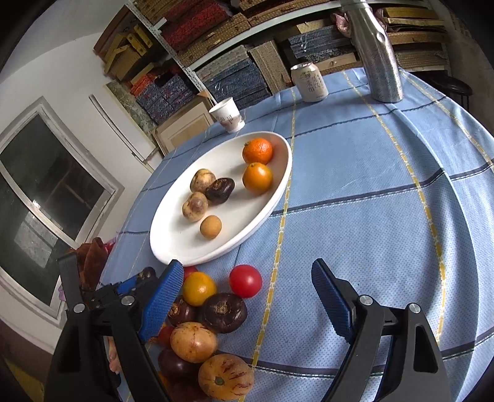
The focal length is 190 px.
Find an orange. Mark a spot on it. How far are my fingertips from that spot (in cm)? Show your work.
Where the fingertips would meet: at (249, 263), depth: about 12.9 cm
Orange: at (258, 150), depth: about 26.0 cm
Ahead = object depth - fingertip depth = 26.0 - 12.9 = 13.1 cm
Right of the fingertips: about 1.3 cm
Down from the fingertips: about -12.2 cm
Distance = sqrt(ahead^2 + right^2 + down^2) = sqrt(13.1^2 + 1.3^2 + (-12.2)^2) = 17.9 cm
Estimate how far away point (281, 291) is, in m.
0.160
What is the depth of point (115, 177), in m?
1.183
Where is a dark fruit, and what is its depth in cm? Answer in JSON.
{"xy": [223, 311], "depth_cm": 15.3}
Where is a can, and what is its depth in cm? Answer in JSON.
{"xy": [306, 74], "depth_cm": 30.9}
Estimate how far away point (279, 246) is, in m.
0.192
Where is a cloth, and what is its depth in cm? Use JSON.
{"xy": [395, 205], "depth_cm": 14.4}
